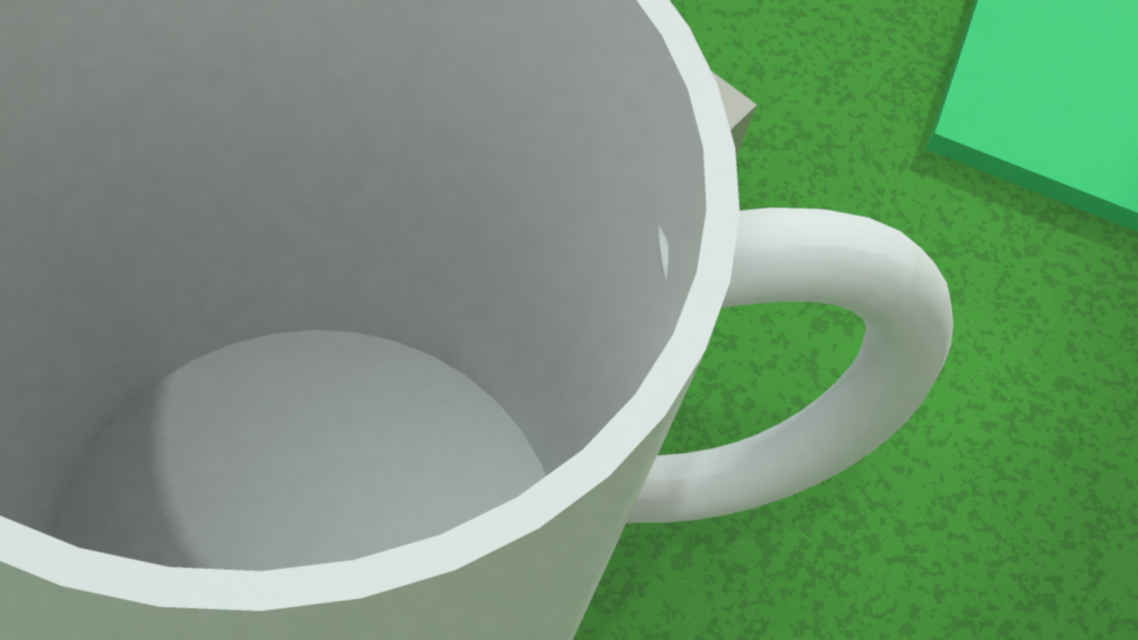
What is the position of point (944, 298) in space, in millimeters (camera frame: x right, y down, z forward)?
(41, -2, 152)

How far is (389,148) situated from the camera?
0.184 meters

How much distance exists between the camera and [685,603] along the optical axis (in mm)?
220

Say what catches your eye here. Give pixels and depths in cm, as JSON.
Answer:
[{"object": "mug", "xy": [387, 314], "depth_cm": 22.4}]

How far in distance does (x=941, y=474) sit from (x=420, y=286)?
95mm

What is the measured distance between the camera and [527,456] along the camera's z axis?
22.4 cm

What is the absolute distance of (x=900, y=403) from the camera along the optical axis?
169 millimetres

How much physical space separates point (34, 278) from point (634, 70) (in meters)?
0.084

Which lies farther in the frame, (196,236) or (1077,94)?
(1077,94)

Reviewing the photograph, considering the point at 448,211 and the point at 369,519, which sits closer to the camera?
the point at 448,211

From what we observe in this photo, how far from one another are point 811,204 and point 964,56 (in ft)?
0.159

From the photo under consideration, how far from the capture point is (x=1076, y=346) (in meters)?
0.253

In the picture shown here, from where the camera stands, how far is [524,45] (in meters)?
0.155

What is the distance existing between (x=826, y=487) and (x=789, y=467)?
46mm

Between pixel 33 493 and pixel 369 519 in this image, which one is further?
pixel 369 519

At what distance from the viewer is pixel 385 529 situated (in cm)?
21.5

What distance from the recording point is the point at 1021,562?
0.231m

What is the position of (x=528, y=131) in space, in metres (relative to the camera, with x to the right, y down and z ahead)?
(-0.005, -0.023, 0.166)
